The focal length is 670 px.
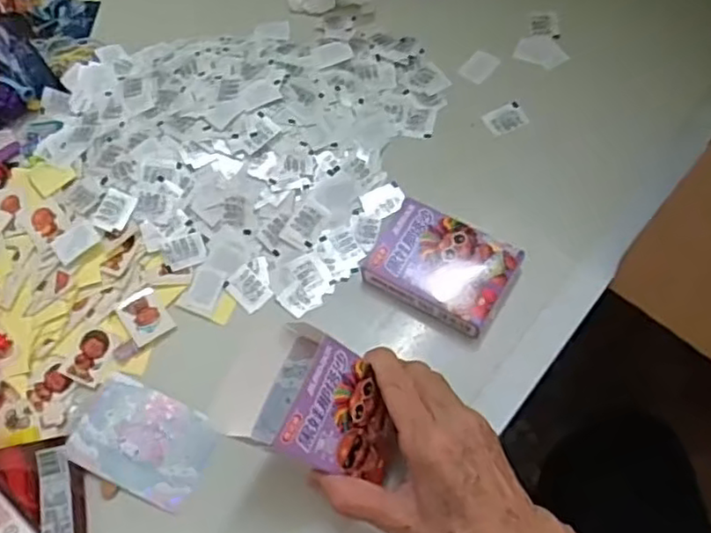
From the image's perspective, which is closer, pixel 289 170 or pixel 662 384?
pixel 289 170

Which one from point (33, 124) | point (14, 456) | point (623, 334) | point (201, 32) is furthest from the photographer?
point (623, 334)

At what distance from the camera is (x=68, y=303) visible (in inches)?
18.38

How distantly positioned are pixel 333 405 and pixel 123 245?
215mm

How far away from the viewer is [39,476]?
1.385ft

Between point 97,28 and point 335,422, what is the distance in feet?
1.471

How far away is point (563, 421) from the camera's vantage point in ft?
3.375

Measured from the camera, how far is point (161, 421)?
43.7 centimetres

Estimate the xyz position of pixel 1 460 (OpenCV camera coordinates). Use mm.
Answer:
(-231, 127, 422)

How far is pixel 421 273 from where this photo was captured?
1.491 feet

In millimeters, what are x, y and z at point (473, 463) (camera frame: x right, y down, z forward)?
(61, 102, 349)

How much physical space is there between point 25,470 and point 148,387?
0.093 meters

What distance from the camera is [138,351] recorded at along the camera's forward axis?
45.9 centimetres

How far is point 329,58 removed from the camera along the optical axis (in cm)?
54.8

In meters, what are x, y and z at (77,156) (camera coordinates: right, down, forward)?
(-0.219, -0.087, 0.514)

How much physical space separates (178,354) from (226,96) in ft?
0.661

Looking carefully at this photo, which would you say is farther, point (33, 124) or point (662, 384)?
point (662, 384)

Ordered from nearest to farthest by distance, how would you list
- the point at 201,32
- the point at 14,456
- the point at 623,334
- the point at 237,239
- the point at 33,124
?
the point at 14,456, the point at 237,239, the point at 33,124, the point at 201,32, the point at 623,334

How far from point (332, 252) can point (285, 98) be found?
0.425 feet

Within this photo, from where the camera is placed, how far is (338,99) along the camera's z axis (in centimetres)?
53.6

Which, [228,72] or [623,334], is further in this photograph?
[623,334]

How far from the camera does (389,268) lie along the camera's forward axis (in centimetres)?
45.9

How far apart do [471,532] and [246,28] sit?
1.506 feet
